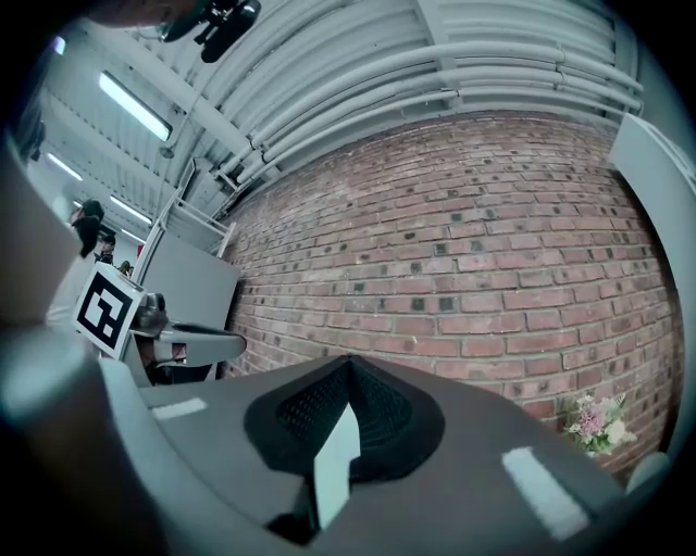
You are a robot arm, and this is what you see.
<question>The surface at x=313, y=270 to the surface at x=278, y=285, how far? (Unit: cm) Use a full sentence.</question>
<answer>The distance of the surface at x=313, y=270 from the surface at x=278, y=285 is about 22.4 centimeters.</answer>
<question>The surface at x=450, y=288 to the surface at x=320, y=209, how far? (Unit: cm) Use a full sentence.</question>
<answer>The distance of the surface at x=450, y=288 from the surface at x=320, y=209 is about 74.0 centimeters.</answer>
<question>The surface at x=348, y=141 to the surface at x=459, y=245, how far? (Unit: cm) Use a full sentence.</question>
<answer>The distance of the surface at x=348, y=141 from the surface at x=459, y=245 is about 119.0 centimeters.</answer>
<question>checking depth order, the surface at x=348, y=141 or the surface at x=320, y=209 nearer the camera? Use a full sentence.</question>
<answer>In the comparison between the surface at x=348, y=141 and the surface at x=320, y=209, the closer to the camera is the surface at x=320, y=209.</answer>
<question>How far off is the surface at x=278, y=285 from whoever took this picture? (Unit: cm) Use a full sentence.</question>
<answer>The estimated depth of the surface at x=278, y=285 from the camera is 77.7 centimeters.</answer>
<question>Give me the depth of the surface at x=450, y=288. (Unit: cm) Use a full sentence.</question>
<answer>From the viewpoint of this photo, the surface at x=450, y=288 is 42.1 centimeters away.</answer>
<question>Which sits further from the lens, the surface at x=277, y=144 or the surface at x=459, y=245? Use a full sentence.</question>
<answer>Between the surface at x=459, y=245 and the surface at x=277, y=144, the more distant from the lens is the surface at x=277, y=144.</answer>
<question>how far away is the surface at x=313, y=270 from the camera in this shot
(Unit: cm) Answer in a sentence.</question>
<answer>The camera's distance to the surface at x=313, y=270 comes out to 69.5 centimeters.</answer>
